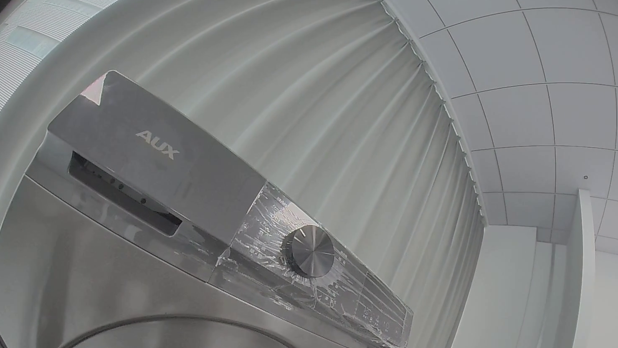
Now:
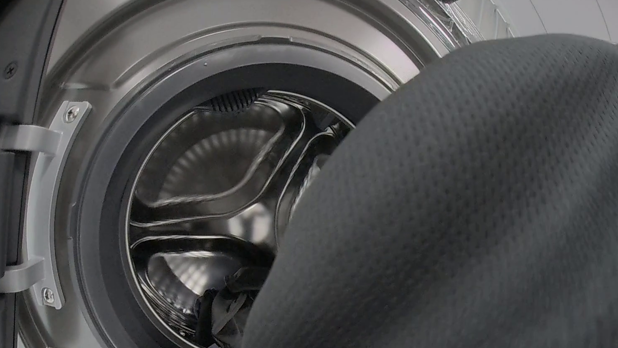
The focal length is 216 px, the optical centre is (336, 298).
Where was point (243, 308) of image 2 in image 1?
out of view
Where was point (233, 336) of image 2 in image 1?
out of view
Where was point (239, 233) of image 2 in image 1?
out of view
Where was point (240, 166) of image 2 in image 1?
hidden
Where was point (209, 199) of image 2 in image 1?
out of view
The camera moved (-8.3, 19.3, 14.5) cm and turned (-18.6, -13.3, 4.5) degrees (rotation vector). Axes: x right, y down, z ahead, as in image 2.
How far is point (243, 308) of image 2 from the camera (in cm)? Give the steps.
Match in image 1: out of view, so can't triangulate
Depth ≈ 30.9 cm
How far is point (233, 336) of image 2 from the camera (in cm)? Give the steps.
Match in image 1: out of view, so can't triangulate
Depth ≈ 26.6 cm
